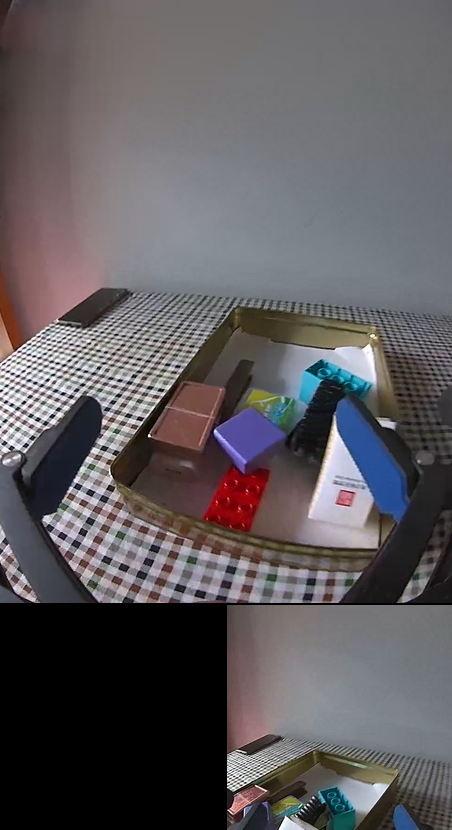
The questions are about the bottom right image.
Q: From this vantage point, how far off is the gold tin tray at <370, 775>?
A: That's 0.327 m.
Q: Depth to the teal brick at <338, 806>, please.
A: Estimated at 0.218 m.
Q: How far does the point at <442, 663> lie from the point of view of this shot?
A: Somewhere near 0.383 m.
Q: I'd like the distance from the camera to the point at <350, 692>.
A: Approximately 0.515 m.
